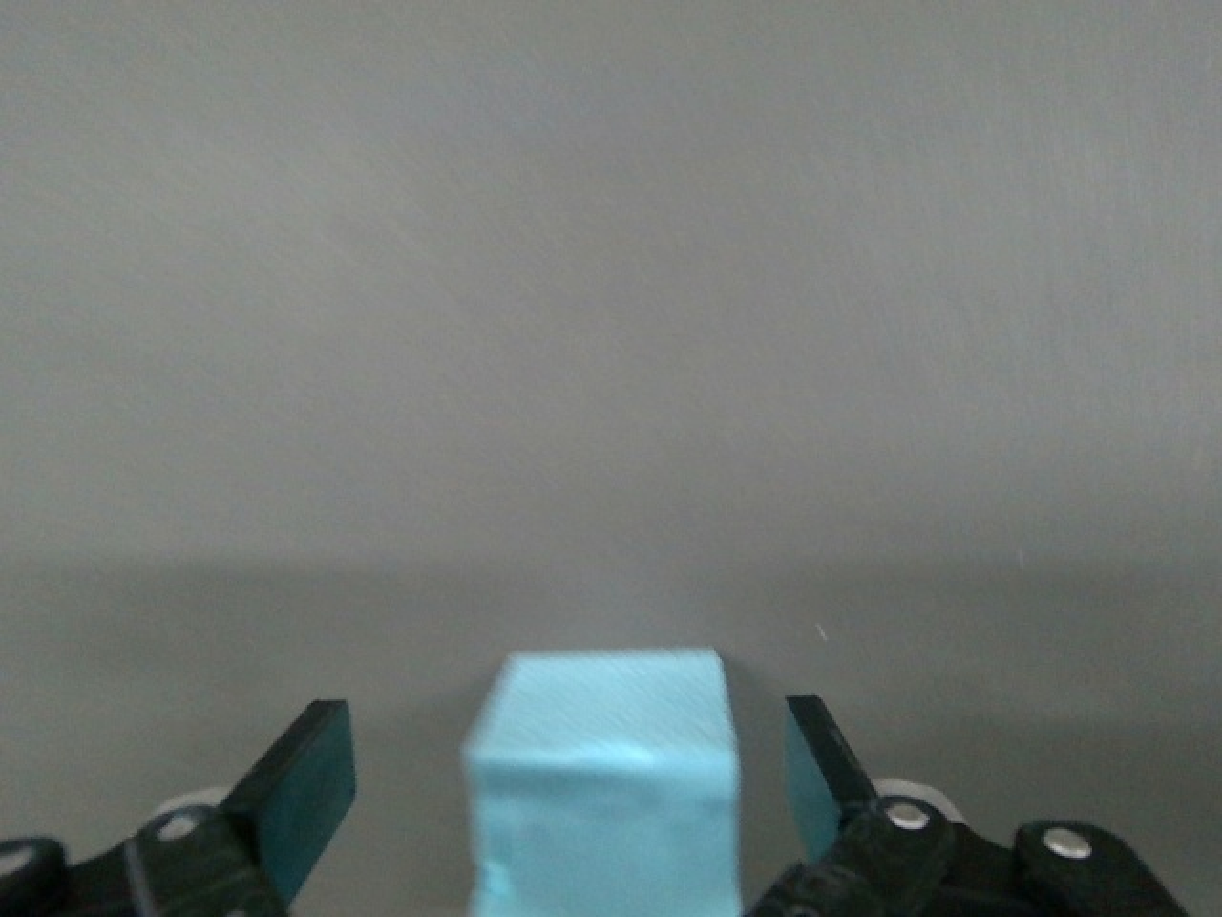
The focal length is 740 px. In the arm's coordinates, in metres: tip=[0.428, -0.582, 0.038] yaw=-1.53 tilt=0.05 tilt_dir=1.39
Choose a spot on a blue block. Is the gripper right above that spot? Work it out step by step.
Blue block: at (602, 791)
Where the gripper would land: (570, 746)
Offset right in the picture ≈ 0.008 m
Offset up in the picture ≈ -0.006 m
Picture right, in the arm's axes = (cos(yaw), sin(yaw)) = (cos(-1.53), sin(-1.53)) = (0.041, -0.999)
Picture up, in the arm's axes = (-sin(yaw), cos(yaw)) = (0.999, 0.041)
Move = offset right * picture right + offset up * picture up = 0.008 * (0.041, -0.999) + (-0.006) * (0.999, 0.041) = (-0.006, -0.008) m
New position = tip + move = (0.428, -0.582) + (-0.006, -0.008) = (0.422, -0.590) m
Length of the move = sqrt((-0.006)^2 + (-0.008)^2) = 0.010 m
Lined up (within 0.02 m)? 0.010 < 0.02, so yes
